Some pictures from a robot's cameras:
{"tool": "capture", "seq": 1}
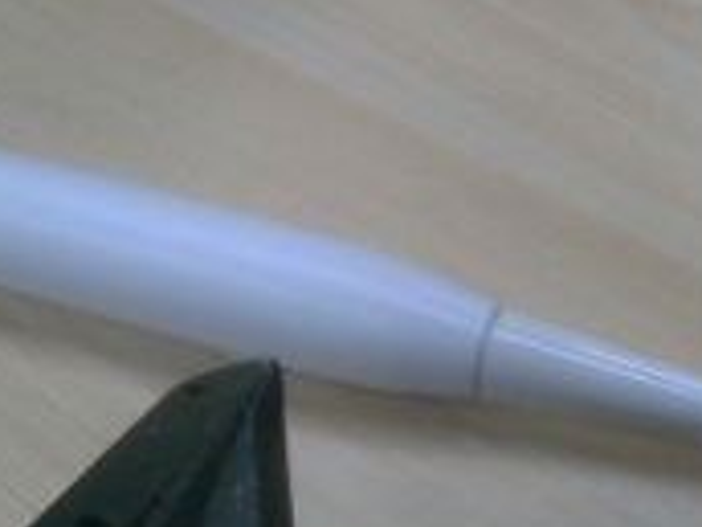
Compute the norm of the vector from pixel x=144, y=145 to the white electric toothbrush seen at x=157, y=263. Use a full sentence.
Measured in 3D, the distance from pixel x=144, y=145 to the white electric toothbrush seen at x=157, y=263 is 49 mm.
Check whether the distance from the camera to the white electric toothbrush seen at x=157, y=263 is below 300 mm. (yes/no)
yes
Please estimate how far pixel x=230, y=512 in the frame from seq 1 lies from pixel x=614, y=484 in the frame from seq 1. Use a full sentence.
As the crow flies, pixel x=230, y=512 in the frame from seq 1 to pixel x=614, y=484 in the frame from seq 1 is 84 mm.
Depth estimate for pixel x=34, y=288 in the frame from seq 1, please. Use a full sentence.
The distance between the lens and pixel x=34, y=288 in the frame from seq 1 is 178 mm.
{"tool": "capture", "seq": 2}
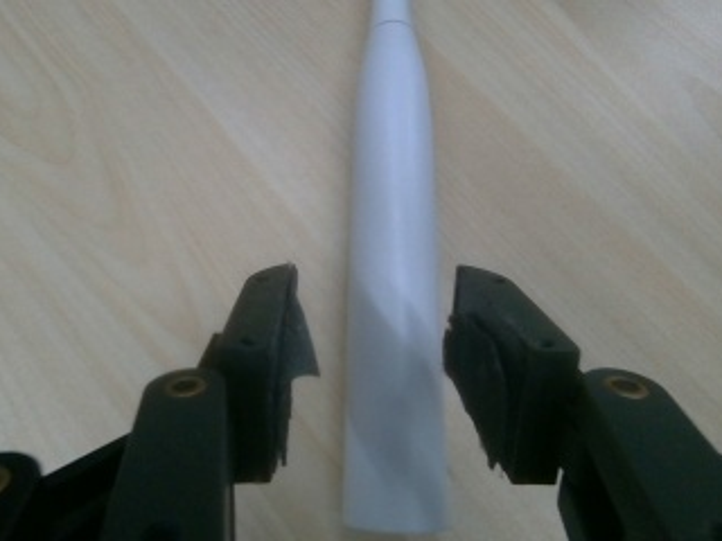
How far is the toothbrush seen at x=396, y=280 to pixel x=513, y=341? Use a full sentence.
The distance of the toothbrush seen at x=396, y=280 from pixel x=513, y=341 is about 65 mm.
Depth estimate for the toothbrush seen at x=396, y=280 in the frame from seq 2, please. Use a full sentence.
Seen from the camera, the toothbrush seen at x=396, y=280 in the frame from seq 2 lies at a depth of 140 mm.
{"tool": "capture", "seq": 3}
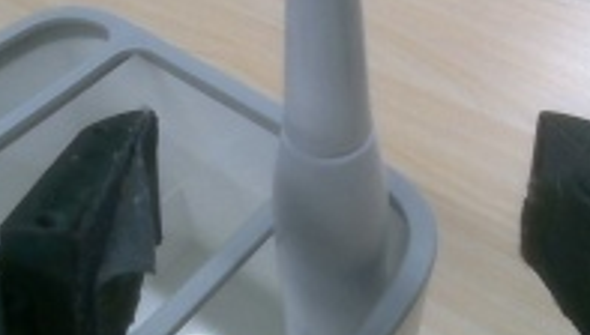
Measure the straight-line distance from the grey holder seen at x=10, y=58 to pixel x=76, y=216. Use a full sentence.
The grey holder seen at x=10, y=58 and pixel x=76, y=216 sit about 150 mm from each other.
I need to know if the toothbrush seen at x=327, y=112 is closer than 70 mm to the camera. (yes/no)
no
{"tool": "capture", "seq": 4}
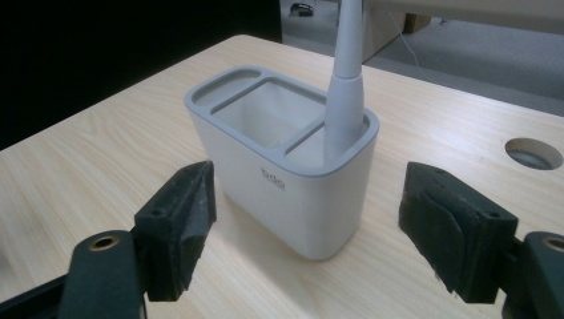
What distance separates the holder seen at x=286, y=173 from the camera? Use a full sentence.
The camera is separated from the holder seen at x=286, y=173 by 165 mm.
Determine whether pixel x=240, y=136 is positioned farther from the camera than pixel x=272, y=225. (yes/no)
no
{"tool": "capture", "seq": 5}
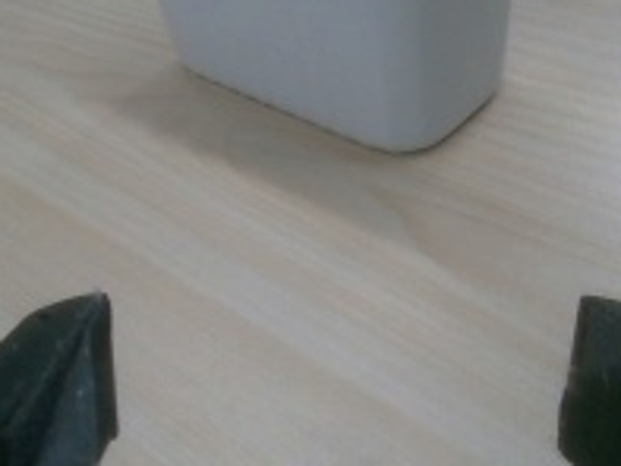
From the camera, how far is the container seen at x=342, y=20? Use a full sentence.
Along the camera's viewing axis, the container seen at x=342, y=20 is 225 mm out.
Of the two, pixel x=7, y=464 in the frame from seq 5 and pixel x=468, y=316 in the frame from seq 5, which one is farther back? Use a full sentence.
Checking pixel x=7, y=464 in the frame from seq 5 against pixel x=468, y=316 in the frame from seq 5, the farther from the camera turns out to be pixel x=468, y=316 in the frame from seq 5.
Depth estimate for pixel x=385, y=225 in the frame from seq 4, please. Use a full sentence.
Along the camera's viewing axis, pixel x=385, y=225 in the frame from seq 4 is 258 mm out.
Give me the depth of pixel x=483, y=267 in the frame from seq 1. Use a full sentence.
Pixel x=483, y=267 in the frame from seq 1 appears at a camera distance of 175 mm.
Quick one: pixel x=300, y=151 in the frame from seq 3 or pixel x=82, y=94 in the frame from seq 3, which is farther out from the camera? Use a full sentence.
Checking pixel x=82, y=94 in the frame from seq 3 against pixel x=300, y=151 in the frame from seq 3, the farther from the camera turns out to be pixel x=82, y=94 in the frame from seq 3.
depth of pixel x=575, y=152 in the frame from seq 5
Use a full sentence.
Seen from the camera, pixel x=575, y=152 in the frame from seq 5 lies at a depth of 248 mm.
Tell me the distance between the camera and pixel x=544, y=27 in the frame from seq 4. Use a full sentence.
From the lens, pixel x=544, y=27 in the frame from seq 4 is about 1189 mm away.
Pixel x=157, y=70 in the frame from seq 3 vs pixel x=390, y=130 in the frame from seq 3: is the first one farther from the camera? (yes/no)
no
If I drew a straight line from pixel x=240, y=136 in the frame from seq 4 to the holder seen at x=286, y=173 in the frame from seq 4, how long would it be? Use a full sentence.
The vector from pixel x=240, y=136 in the frame from seq 4 to the holder seen at x=286, y=173 in the frame from seq 4 has a length of 43 mm.
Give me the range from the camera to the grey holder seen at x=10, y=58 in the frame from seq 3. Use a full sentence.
Measured from the camera, the grey holder seen at x=10, y=58 in the frame from seq 3 is 199 mm away.
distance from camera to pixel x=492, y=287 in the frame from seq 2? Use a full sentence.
Seen from the camera, pixel x=492, y=287 in the frame from seq 2 lies at a depth of 91 mm.
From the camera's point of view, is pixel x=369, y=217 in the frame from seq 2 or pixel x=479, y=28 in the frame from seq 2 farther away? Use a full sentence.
Of the pair pixel x=479, y=28 in the frame from seq 2 and pixel x=369, y=217 in the frame from seq 2, the one farther out is pixel x=479, y=28 in the frame from seq 2.
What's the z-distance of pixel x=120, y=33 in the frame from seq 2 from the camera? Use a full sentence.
Looking through the camera, pixel x=120, y=33 in the frame from seq 2 is about 173 mm away.
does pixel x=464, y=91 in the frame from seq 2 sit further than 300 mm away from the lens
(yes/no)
no
